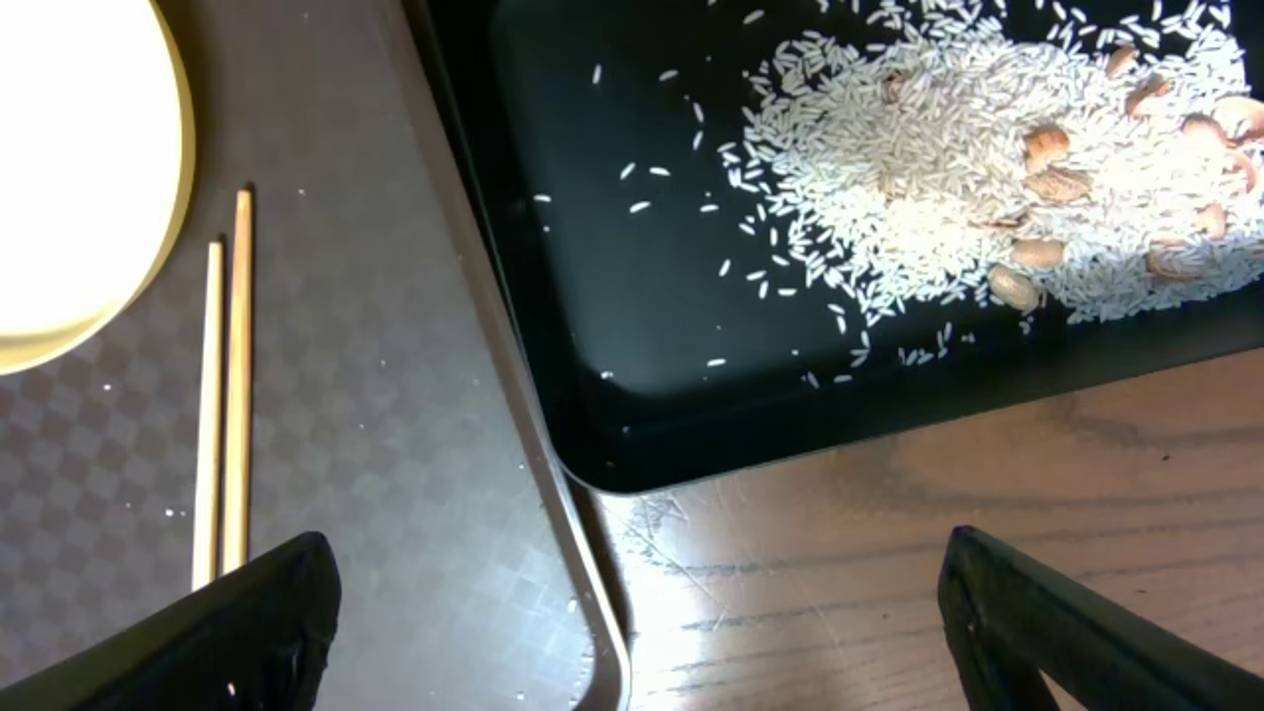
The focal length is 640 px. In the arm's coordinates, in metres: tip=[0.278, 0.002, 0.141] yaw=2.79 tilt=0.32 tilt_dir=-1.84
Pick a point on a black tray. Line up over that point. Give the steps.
Black tray: pixel (625, 309)
Where the gripper would land: (639, 401)
Error right in the picture ≈ -0.005 m
Error up in the picture ≈ 0.035 m
Picture right, in the arm's axes = (cos(yaw), sin(yaw)) = (cos(2.79), sin(2.79)) = (-0.939, 0.344)
Picture up, in the arm's axes = (-sin(yaw), cos(yaw)) = (-0.344, -0.939)
Move = error right · picture right + error up · picture up = -0.005 · (-0.939, 0.344) + 0.035 · (-0.344, -0.939) = (-0.007, -0.035) m
New position = tip + move = (0.278, 0.002) + (-0.007, -0.035) = (0.271, -0.033) m
Length of the move = √((-0.007)² + (-0.035)²) = 0.036 m
Lined up already (within 0.02 m)? 0.036 ≥ 0.02, so no
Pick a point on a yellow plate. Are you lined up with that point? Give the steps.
Yellow plate: pixel (93, 81)
Where the gripper would land: (639, 401)
Error right in the picture ≈ -0.201 m
Error up in the picture ≈ 0.117 m
Picture right, in the arm's axes = (cos(yaw), sin(yaw)) = (cos(2.79), sin(2.79)) = (-0.939, 0.344)
Picture up, in the arm's axes = (-sin(yaw), cos(yaw)) = (-0.344, -0.939)
Move = error right · picture right + error up · picture up = -0.201 · (-0.939, 0.344) + 0.117 · (-0.344, -0.939) = (0.148, -0.179) m
New position = tip + move = (0.278, 0.002) + (0.148, -0.179) = (0.426, -0.177) m
Length of the move = √(0.148² + (-0.179)²) = 0.232 m
Lined up (within 0.02 m)? 0.232 ≥ 0.02, so no
